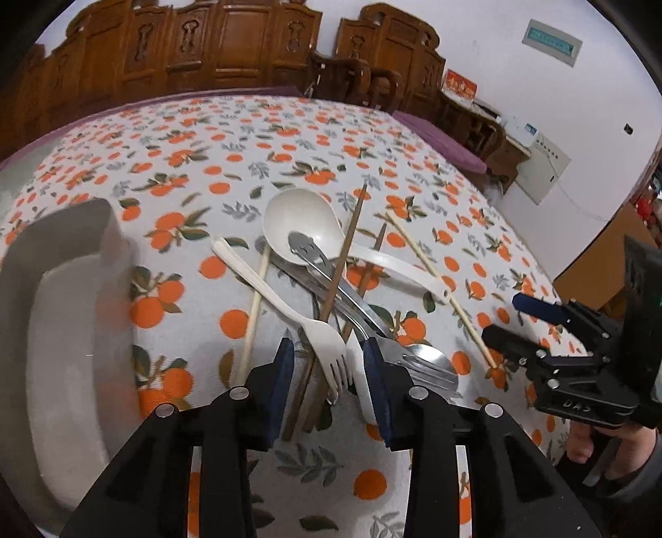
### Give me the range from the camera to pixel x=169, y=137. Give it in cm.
27.7cm

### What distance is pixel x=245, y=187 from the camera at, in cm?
23.9cm

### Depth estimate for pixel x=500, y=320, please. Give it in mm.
224mm

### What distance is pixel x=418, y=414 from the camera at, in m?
0.068m

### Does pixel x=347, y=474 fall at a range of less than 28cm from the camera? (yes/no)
yes

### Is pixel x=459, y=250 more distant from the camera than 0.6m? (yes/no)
no

